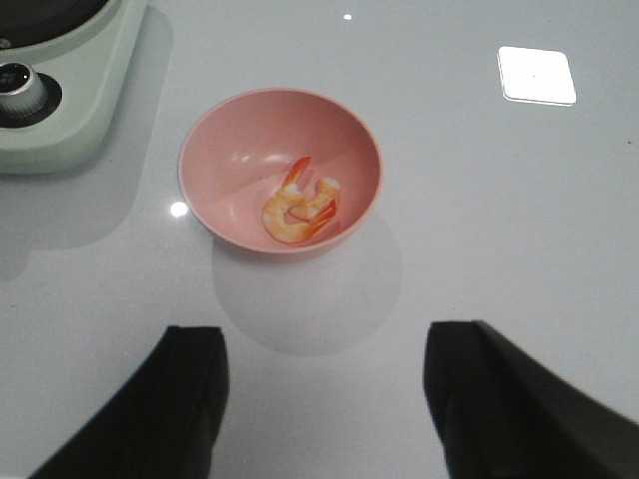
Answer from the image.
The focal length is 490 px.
> What's the depth to the surface at (95, 395)?
30.0 cm.
> In the actual world, the surface at (587, 313) is how far from the surface at (473, 277)?
8.0 cm.
> is the surface at (107, 335) further away than 10 cm from cam
Reply YES or NO.
YES.
> How much is the distance from the surface at (107, 335) to the surface at (286, 411)?
12.5 cm.
> how far the surface at (365, 414) from the surface at (95, 395)
16.5 cm.
